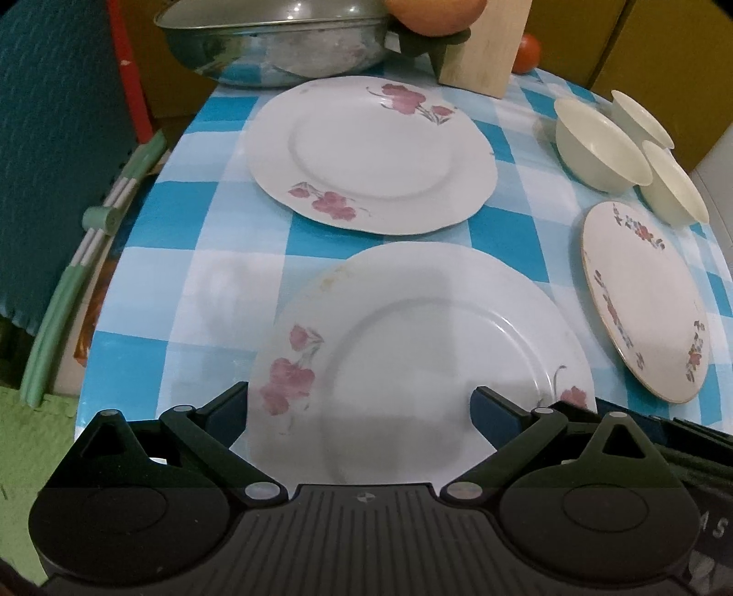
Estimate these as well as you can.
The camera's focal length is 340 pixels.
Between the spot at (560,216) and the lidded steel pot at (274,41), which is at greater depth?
spot at (560,216)
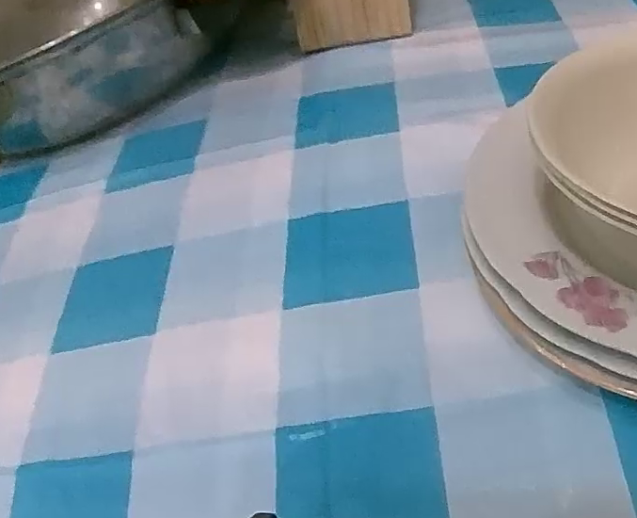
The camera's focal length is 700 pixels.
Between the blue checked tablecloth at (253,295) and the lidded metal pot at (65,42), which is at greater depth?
lidded metal pot
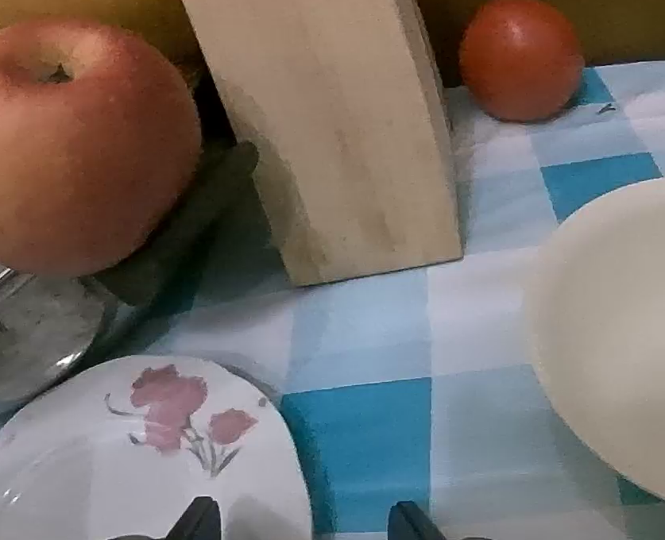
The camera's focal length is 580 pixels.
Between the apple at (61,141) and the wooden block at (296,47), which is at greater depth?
wooden block
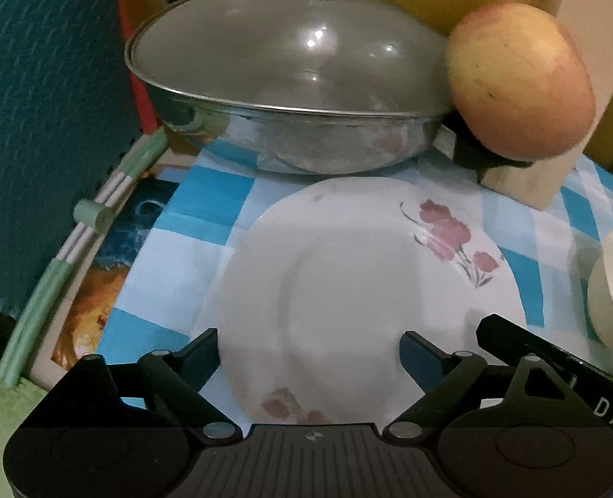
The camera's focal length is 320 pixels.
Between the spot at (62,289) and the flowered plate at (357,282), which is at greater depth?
spot at (62,289)
